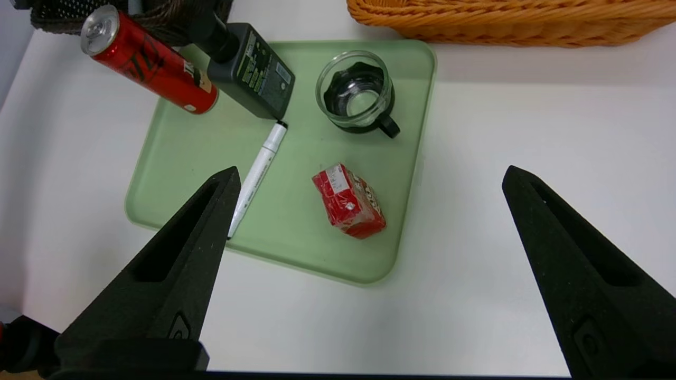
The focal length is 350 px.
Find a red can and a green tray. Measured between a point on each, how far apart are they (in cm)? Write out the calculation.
Red can: pixel (120, 45), depth ~ 33.7 cm
Green tray: pixel (196, 145), depth ~ 45.5 cm
Offset across the image ~ 8.7 cm
Depth offset = 45.5 - 33.7 = 11.8 cm
Straight-line distance = sqrt(offset across the image**2 + depth offset**2) = sqrt(8.7**2 + 11.8**2) = 14.7 cm
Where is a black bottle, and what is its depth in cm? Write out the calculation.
Position in the image: (250, 73)
Edges: (218, 86), (267, 43)
Apparent size = sqrt((267 - 218)**2 + (86 - 43)**2) = 65 px
Physical size ~ 7.0 cm
Depth = focal length * physical size / apparent size = 350 * 7.0 / 65 = 37.7 cm
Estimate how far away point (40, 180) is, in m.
0.544
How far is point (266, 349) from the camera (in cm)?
35.0
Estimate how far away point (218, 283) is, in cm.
38.8
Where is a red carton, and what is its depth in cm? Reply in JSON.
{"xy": [348, 196], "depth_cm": 26.7}
